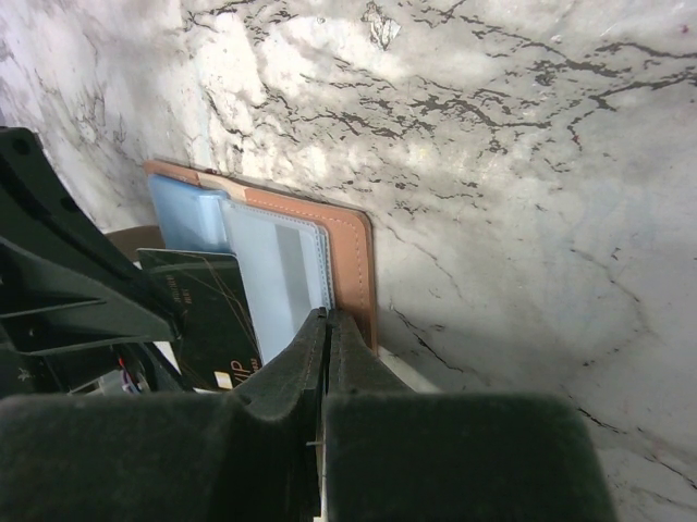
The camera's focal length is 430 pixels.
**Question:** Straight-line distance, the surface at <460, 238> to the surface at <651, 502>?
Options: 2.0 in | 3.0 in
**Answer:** 3.0 in

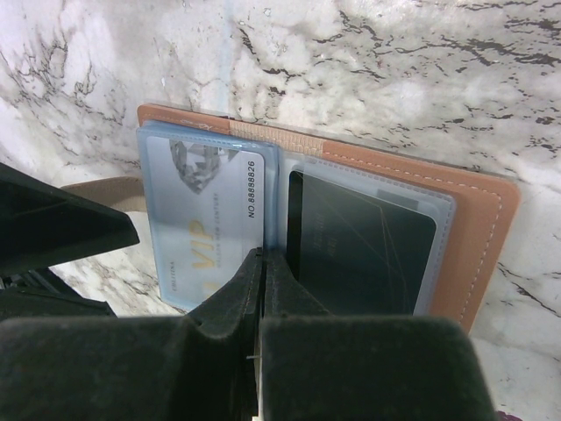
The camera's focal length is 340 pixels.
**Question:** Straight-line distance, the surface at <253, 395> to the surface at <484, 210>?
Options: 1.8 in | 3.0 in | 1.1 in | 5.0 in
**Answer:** 3.0 in

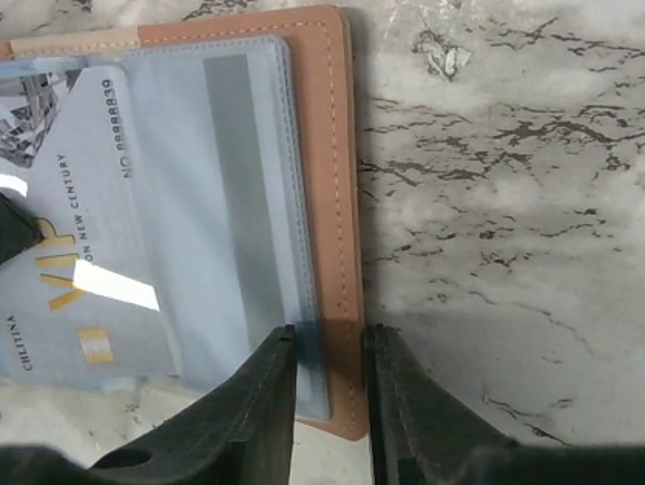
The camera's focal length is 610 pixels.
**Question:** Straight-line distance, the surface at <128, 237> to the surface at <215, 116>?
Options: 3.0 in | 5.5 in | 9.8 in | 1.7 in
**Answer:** 1.7 in

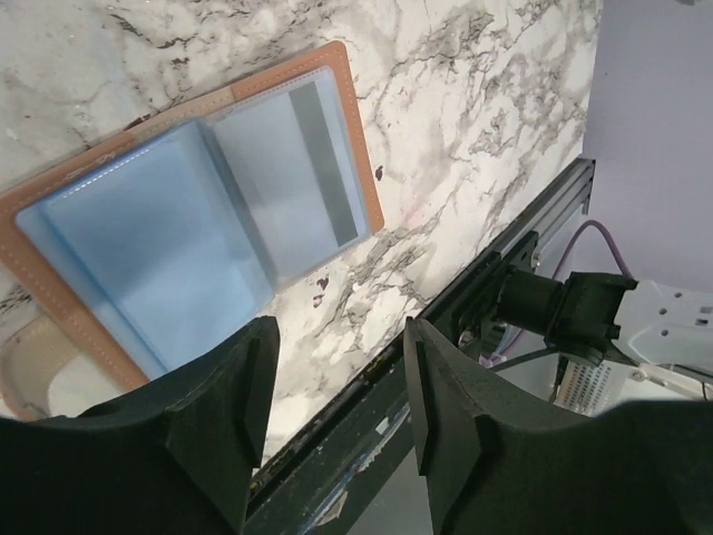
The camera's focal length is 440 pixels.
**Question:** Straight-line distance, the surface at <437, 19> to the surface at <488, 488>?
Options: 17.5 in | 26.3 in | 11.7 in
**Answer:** 11.7 in

